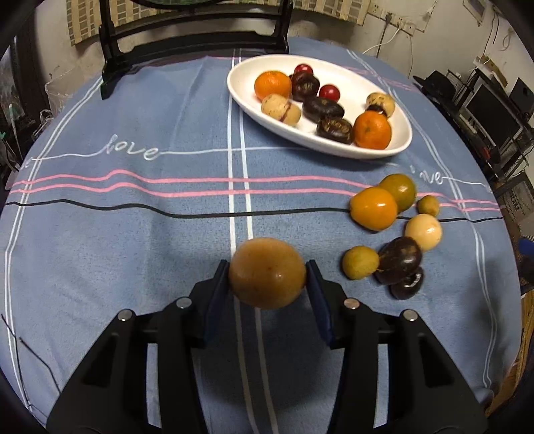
In reality, the tan oval fruit near (267,270) is 0.04 m wide.
Given the tan oval fruit near (267,270) and the oval white plate, the farther one from the lens is the oval white plate.
From where the picture was taken, the blue cloth near (134,141) is about 0.18 m away.
Going straight from the tan oval fruit near (267,270) to the blue cloth near (134,141) covers 0.20 m.
